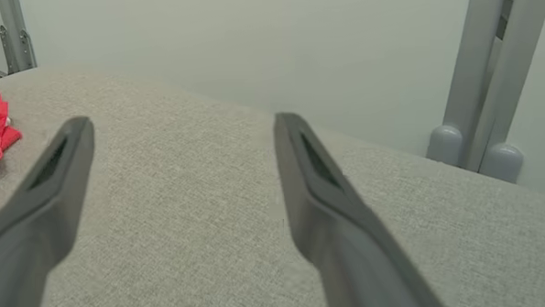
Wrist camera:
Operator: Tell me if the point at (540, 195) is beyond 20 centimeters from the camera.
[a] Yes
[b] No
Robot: a
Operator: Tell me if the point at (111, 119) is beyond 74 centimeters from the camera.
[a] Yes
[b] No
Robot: b
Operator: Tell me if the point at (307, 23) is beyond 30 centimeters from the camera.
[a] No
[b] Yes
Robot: b
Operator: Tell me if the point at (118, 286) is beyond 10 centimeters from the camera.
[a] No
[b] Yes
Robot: b
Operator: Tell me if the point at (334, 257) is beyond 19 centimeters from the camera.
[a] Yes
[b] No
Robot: b
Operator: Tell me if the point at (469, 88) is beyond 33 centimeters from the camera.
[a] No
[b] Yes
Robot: b
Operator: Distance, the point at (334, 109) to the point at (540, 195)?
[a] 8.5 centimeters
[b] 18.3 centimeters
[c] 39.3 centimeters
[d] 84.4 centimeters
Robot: c
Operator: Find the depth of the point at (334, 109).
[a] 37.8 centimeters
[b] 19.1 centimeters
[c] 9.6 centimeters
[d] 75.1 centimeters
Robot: d
